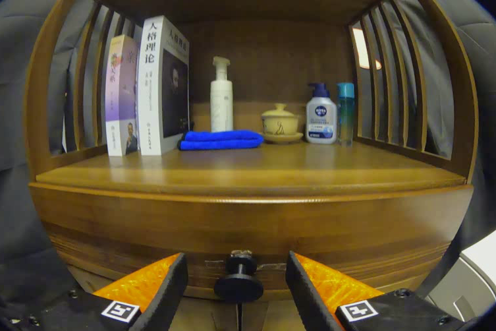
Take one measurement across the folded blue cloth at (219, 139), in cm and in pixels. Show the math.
Real size ≈ 13.5 cm
Edges: (179, 141), (262, 138)
Size in the image = sqrt((262 - 179)^2 + (141 - 138)^2) = 83 px
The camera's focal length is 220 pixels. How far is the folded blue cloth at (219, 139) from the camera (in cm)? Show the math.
Depth = focal length * real size / size in the image = 220 * 13.5 / 83 = 35.8 cm
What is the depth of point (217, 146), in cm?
33.9
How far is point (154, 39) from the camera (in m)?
0.26
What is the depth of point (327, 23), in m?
0.40
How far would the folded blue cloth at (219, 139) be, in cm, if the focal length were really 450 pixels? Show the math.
Depth = focal length * real size / size in the image = 450 * 13.5 / 83 = 73.2 cm
